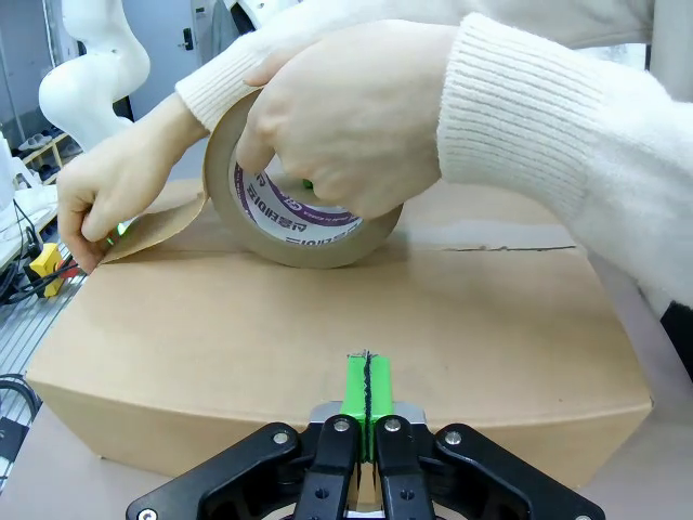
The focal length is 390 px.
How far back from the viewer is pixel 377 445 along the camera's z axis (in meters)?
0.095

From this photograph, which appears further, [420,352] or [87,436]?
[87,436]

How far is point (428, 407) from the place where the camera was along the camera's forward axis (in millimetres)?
155

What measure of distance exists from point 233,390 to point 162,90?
409.3cm

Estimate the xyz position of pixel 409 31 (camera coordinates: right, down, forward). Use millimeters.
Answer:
(26, -99, 142)

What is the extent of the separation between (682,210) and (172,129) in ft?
0.958

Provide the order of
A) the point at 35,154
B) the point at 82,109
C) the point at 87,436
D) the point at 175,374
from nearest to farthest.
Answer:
the point at 175,374 → the point at 87,436 → the point at 82,109 → the point at 35,154

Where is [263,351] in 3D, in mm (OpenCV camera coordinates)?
(-40, 40, 185)

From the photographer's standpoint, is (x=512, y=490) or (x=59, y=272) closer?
(x=512, y=490)

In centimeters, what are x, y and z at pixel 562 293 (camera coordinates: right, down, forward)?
(12.5, 1.3, 20.5)

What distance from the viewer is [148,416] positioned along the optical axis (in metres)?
0.165

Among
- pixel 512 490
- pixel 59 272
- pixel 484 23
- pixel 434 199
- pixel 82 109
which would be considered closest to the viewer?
pixel 512 490

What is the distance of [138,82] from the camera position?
1.940 ft

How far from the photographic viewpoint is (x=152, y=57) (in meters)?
3.114

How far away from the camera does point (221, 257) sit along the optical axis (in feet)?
0.822

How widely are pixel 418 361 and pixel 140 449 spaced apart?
17.3cm

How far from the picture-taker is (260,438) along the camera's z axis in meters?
0.097

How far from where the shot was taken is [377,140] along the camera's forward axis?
0.155m

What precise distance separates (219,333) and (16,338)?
0.631 metres

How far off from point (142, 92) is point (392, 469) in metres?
4.353

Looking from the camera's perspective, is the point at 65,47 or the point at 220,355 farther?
the point at 65,47

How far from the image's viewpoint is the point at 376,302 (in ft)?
0.686

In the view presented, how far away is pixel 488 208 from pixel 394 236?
3.30 inches
